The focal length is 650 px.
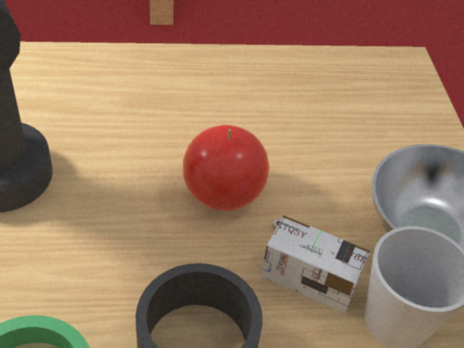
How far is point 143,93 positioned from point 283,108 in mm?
151

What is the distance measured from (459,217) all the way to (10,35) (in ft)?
1.386

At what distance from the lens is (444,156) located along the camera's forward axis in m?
0.613

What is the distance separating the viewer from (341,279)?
504 mm

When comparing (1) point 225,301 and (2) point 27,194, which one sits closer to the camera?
(1) point 225,301

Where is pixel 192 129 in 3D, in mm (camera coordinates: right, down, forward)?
(-41, -46, 667)

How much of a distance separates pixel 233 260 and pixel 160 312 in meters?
0.085

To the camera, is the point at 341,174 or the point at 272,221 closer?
the point at 272,221

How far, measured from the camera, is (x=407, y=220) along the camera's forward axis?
0.600m

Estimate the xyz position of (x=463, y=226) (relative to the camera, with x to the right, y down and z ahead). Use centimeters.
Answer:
(21.5, 4.9, 60.0)

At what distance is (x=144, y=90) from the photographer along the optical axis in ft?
2.304

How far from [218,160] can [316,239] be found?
0.105 metres

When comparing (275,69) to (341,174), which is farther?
(275,69)

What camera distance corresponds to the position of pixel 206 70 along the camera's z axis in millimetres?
734

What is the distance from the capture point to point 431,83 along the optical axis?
750mm

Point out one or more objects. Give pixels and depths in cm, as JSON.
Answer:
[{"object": "box", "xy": [313, 263], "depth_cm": 50.9}]

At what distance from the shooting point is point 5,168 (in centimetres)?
56.1

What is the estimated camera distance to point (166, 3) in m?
2.014
